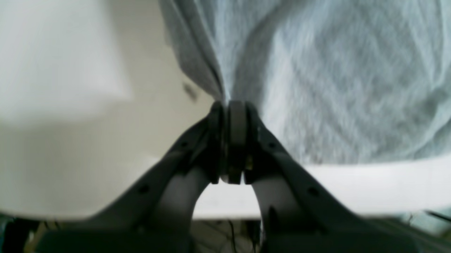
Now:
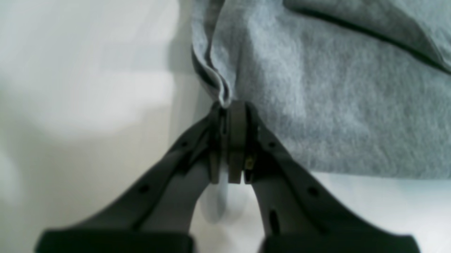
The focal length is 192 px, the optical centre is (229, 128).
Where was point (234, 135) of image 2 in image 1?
on the gripper
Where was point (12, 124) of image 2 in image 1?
out of view
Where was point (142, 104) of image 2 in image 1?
out of view
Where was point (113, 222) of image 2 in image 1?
on the gripper
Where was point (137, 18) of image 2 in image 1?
out of view
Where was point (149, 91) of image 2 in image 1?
out of view
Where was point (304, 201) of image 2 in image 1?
on the gripper
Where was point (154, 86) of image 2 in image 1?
out of view
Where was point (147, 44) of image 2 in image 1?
out of view
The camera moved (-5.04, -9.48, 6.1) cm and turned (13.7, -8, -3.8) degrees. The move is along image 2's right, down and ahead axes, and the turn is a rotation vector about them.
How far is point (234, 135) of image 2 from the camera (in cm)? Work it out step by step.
Same point in image 1: it moves with the camera, so can't triangulate
Depth ≈ 9.3 cm
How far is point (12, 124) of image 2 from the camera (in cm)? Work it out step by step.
Same point in image 1: out of view, so can't triangulate
Depth ≈ 14.7 cm
